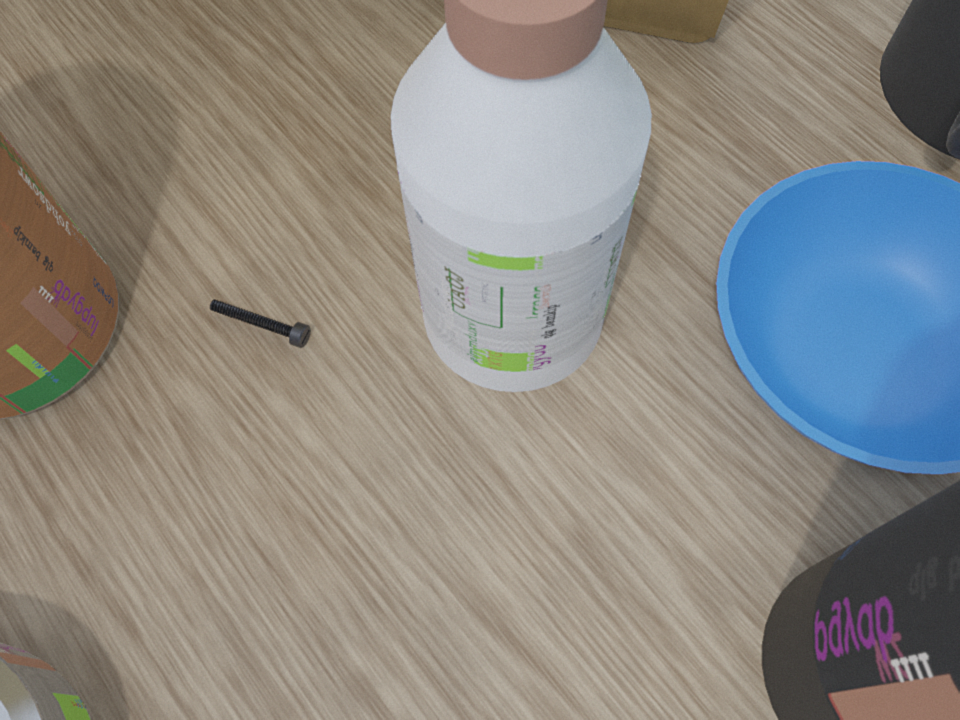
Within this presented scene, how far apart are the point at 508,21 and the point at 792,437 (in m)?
0.16

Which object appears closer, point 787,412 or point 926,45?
point 787,412

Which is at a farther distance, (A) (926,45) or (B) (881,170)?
(A) (926,45)

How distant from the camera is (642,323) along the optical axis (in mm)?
263

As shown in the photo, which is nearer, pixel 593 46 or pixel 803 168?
pixel 593 46

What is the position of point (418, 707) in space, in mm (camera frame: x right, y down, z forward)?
(-16, 90, 218)

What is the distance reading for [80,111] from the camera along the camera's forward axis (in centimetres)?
30.3

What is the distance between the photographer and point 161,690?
22.1 cm

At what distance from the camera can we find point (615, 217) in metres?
0.19

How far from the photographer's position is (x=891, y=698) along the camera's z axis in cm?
15.2

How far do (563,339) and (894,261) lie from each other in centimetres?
11.5

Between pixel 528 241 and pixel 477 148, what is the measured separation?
0.078 feet

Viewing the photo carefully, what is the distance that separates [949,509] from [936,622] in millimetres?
19

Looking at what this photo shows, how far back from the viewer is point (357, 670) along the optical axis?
222 mm

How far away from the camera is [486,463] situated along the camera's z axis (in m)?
0.24

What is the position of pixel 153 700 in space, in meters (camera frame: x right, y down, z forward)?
(-0.085, 0.089, 0.220)

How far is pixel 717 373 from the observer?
0.26 m
